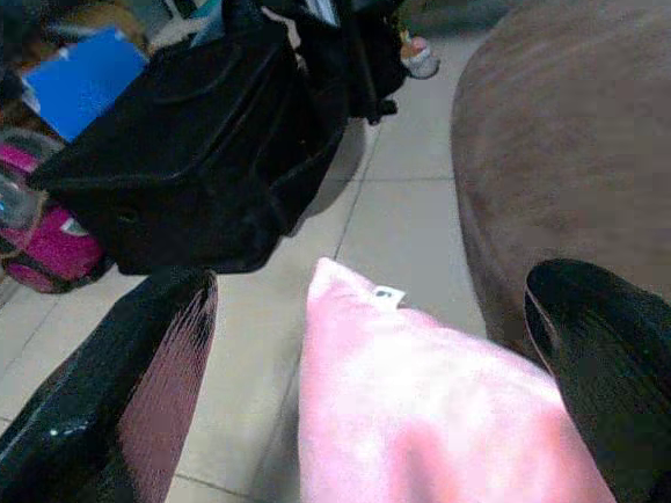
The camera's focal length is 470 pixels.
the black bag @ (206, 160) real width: 49.9 centimeters
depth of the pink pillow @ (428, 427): 23.3 centimeters
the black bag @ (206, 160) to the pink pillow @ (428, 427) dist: 55.7 centimeters
